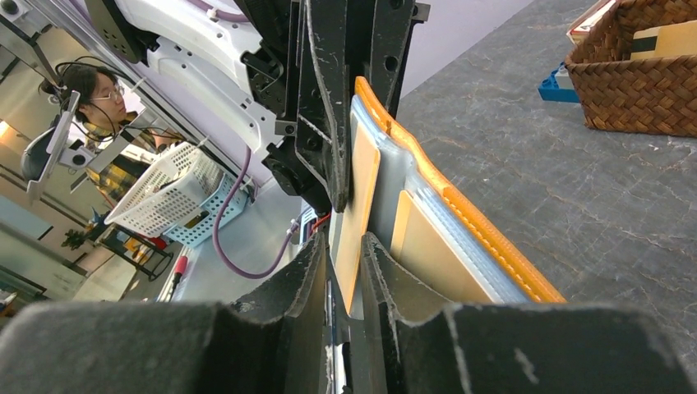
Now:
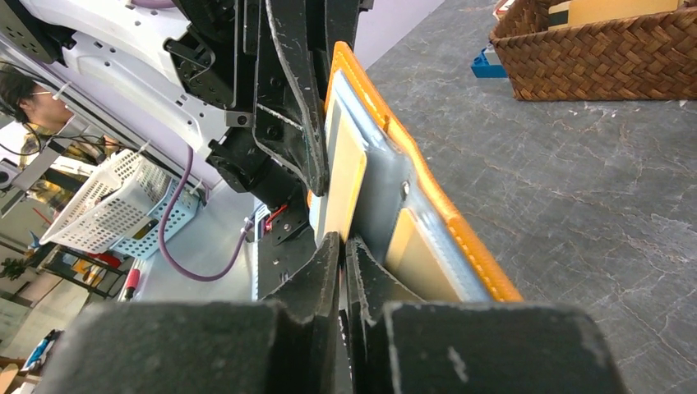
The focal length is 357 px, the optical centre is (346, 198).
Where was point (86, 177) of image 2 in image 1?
[148, 165]
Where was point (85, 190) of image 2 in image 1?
[145, 176]
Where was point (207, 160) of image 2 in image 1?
[263, 162]
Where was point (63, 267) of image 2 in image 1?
[117, 243]
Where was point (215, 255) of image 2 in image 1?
[260, 253]
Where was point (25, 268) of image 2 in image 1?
[84, 240]
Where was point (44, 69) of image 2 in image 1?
[126, 65]
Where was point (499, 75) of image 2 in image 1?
[569, 99]
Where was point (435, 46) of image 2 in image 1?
[499, 63]
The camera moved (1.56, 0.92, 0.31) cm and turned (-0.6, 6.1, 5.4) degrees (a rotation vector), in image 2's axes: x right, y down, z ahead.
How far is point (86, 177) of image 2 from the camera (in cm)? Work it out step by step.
Match in image 1: (148, 165)
Lens distortion: small
Corrected for the turn = (148, 165) rotated by (0.6, -6.1, -5.4) degrees = (92, 181)
Parallax in x = 92 - 86 = 6 px, too small to triangulate
Depth ~ 117.1 cm
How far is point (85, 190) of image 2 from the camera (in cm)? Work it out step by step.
Match in image 1: (145, 176)
Lens distortion: small
Corrected for the turn = (145, 176) rotated by (0.6, -6.1, -5.4) degrees = (90, 193)
Parallax in x = 90 - 85 = 5 px, too small to triangulate
Depth ~ 93.2 cm
